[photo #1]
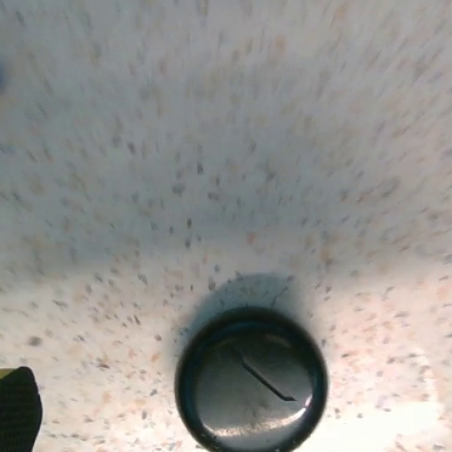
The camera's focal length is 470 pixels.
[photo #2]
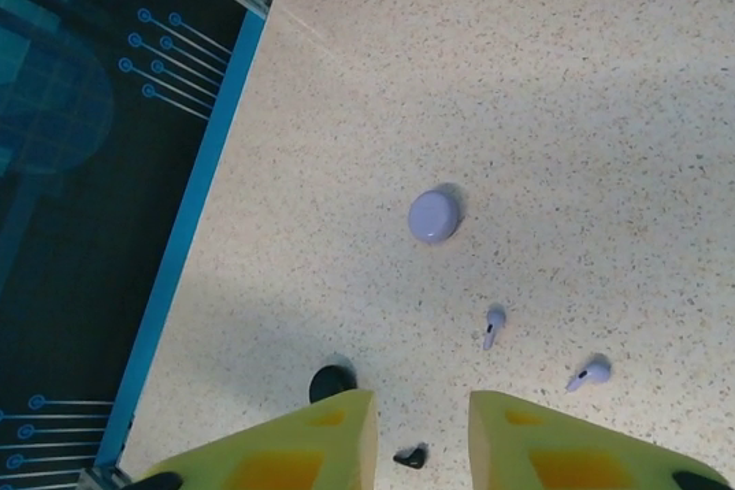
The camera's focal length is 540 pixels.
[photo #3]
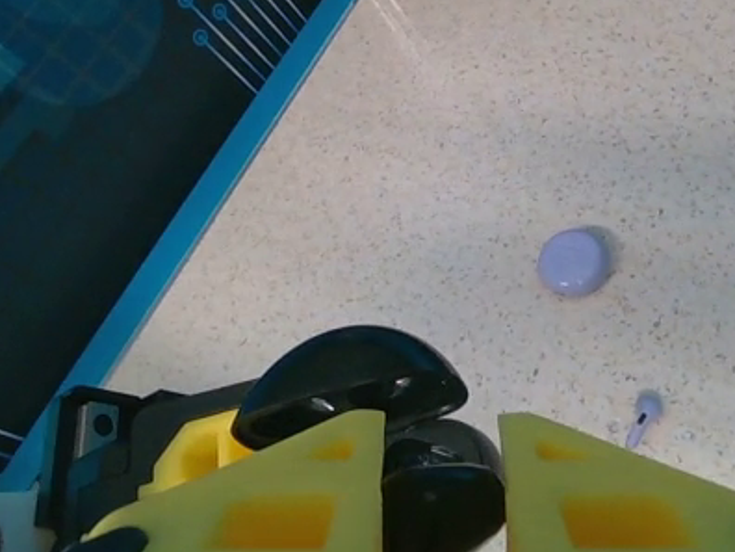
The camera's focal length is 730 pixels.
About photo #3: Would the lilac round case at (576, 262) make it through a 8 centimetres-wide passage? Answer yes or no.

Yes.

